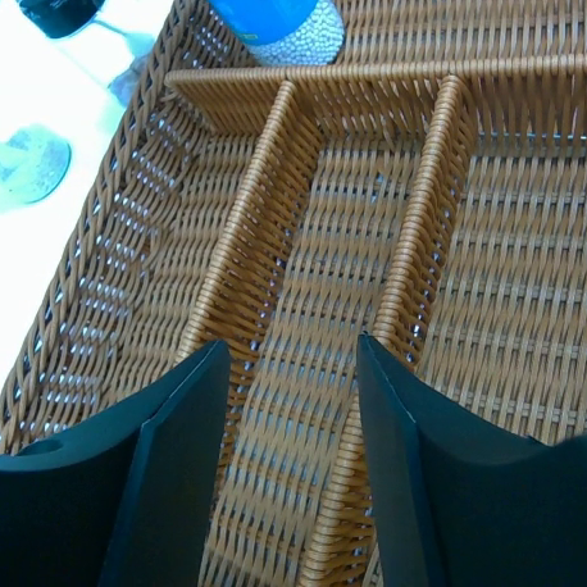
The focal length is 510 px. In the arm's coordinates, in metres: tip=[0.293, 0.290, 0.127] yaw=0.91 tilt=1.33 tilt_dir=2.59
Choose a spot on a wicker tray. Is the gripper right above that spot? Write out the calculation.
Wicker tray: pixel (478, 196)
Going straight down, the gripper lands at: (388, 406)
Error right in the image ≈ 0.055 m
Error up in the image ≈ 0.095 m
Image right, in the arm's axes = (cos(yaw), sin(yaw)) = (cos(0.91), sin(0.91)) = (0.614, 0.790)
Image up, in the arm's axes = (-sin(yaw), cos(yaw)) = (-0.790, 0.614)
Move = error right × image right + error up × image up = 0.055 × (0.614, 0.790) + 0.095 × (-0.790, 0.614) = (-0.041, 0.102) m
Target = tip + move = (0.293, 0.290) + (-0.041, 0.102) = (0.252, 0.392) m
Length of the move = √((-0.041)² + 0.102²) = 0.110 m
Lined up (within 0.02 m)? 0.110 ≥ 0.02, so no
